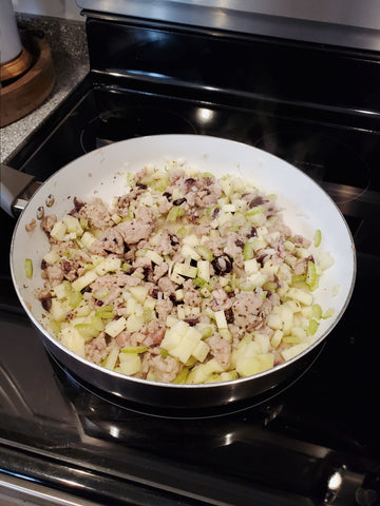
> What would you say the width of the stainless steel pan edge at pixel x=201, y=157 is, in inches? Round it.
Roughly 12 inches
